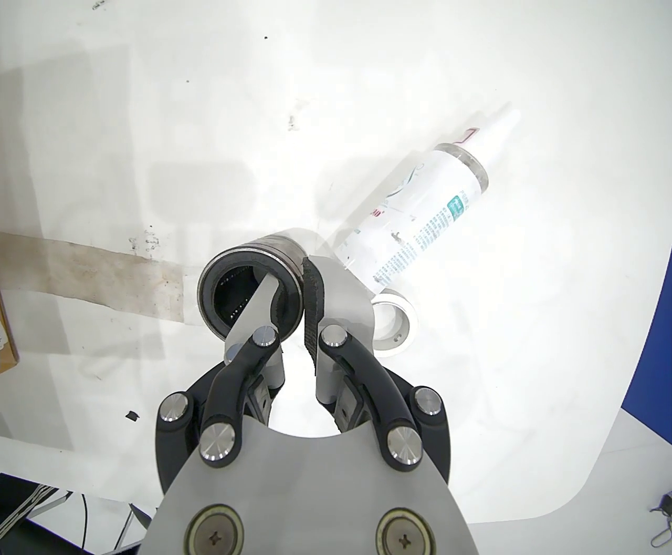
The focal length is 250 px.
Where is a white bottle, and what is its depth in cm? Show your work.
Location: (442, 187)
Edges: (413, 169), (459, 216)
Size in the image = √((459 − 413)² + (216 − 169)²) = 66 px
True size ≈ 3.7 cm
Distance = focal length × true size / size in the image = 250 × 3.7 / 66 = 14.0 cm
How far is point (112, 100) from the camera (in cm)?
16.6
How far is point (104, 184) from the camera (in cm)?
18.0
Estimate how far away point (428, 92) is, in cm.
15.6
